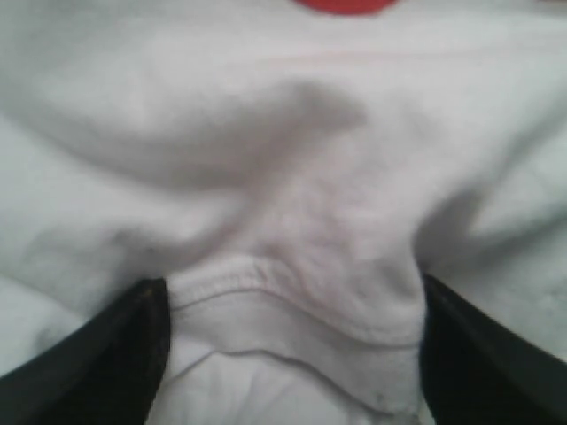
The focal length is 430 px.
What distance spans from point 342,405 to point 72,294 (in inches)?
2.96

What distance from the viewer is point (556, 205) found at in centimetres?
9.5

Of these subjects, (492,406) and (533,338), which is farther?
(533,338)

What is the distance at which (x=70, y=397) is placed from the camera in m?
0.069

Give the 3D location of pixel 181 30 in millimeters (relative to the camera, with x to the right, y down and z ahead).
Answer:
(-21, -34, 92)

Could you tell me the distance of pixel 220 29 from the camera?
0.300 feet

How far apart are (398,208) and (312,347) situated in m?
0.047

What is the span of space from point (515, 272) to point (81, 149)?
110 mm

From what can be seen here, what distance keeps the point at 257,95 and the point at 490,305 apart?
8.3 cm

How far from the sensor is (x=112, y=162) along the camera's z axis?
3.94 inches

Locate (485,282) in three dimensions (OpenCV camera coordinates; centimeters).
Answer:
(5.3, 2.3, 11.5)

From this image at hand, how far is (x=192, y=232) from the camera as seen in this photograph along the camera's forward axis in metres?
0.104

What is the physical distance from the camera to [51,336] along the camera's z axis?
4.35 inches

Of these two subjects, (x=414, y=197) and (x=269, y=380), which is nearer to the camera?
(x=414, y=197)

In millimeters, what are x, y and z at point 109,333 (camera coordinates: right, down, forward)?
(-34, 28, 87)

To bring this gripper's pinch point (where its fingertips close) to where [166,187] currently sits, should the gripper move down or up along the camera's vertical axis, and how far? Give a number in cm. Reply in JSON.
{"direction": "up", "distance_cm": 3.3}

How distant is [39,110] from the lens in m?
0.095

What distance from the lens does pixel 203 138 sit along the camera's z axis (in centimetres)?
9.4

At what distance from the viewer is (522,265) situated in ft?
0.369

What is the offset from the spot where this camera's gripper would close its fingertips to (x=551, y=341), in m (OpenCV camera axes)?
(0.072, 0.009, 0.000)

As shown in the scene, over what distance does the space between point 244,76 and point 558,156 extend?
2.71 inches

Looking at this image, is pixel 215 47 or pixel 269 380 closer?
pixel 215 47

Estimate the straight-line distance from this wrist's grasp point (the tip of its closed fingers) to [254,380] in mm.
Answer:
21

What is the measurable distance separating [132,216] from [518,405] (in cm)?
8.4

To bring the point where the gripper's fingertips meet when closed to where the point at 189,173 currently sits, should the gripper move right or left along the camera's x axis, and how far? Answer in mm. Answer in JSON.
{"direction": "left", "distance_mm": 23}
